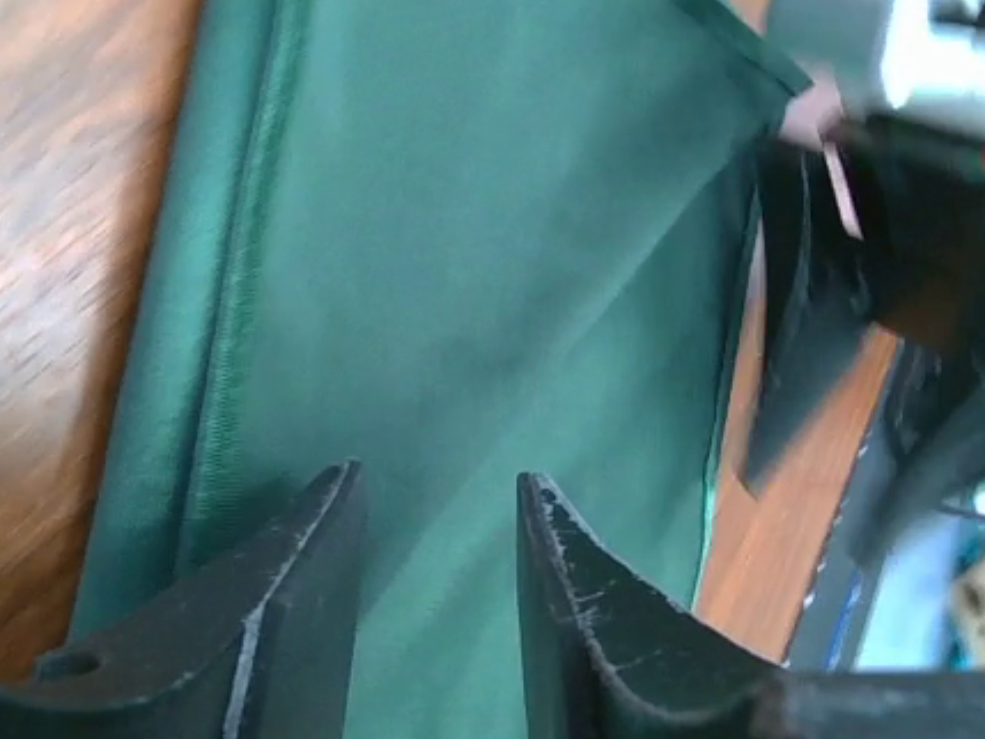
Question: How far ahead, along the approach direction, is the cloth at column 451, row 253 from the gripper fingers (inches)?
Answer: Roughly 2.5 inches.

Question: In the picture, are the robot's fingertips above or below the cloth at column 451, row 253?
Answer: Below.

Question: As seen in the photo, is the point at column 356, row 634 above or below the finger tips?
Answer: Below.

